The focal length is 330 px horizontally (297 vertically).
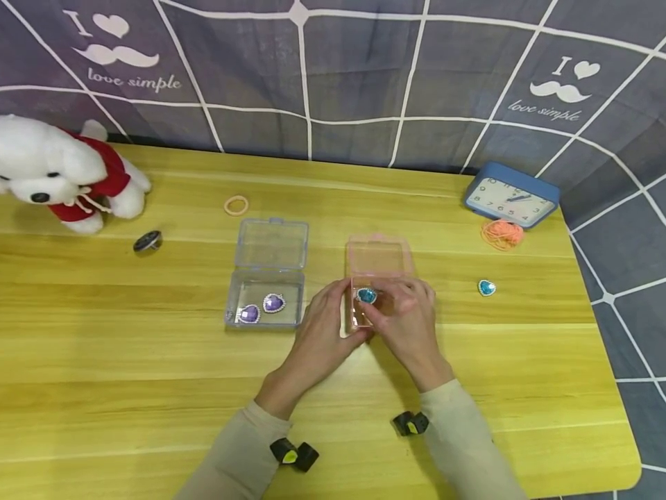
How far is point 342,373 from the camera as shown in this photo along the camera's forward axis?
1.561 feet

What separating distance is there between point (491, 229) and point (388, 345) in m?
0.329

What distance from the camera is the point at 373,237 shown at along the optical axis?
565mm

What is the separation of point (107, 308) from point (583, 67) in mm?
766

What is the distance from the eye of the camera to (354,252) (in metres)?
0.557

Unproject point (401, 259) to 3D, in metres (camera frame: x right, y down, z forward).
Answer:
(0.116, 0.019, 0.556)

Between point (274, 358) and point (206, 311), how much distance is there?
4.91 inches

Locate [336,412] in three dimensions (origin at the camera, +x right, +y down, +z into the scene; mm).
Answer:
(5, 241, 448)

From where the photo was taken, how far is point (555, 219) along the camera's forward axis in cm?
62.4

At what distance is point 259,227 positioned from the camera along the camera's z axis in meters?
0.579

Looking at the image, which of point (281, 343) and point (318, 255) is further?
point (318, 255)

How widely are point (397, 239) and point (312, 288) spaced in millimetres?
169

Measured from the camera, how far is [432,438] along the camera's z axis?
1.234ft

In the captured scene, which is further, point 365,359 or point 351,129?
point 351,129

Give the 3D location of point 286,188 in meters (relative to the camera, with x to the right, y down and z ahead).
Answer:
(-0.081, -0.123, 0.612)

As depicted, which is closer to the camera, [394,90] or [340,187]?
[394,90]

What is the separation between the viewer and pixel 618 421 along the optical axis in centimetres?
46.1

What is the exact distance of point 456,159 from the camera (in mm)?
642

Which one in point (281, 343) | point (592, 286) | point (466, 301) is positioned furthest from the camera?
point (592, 286)

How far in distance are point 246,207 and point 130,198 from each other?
16.0 cm

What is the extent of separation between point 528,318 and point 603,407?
18.0 centimetres

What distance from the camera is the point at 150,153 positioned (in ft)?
2.035

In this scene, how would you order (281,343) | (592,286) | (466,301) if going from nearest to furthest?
(281,343), (466,301), (592,286)
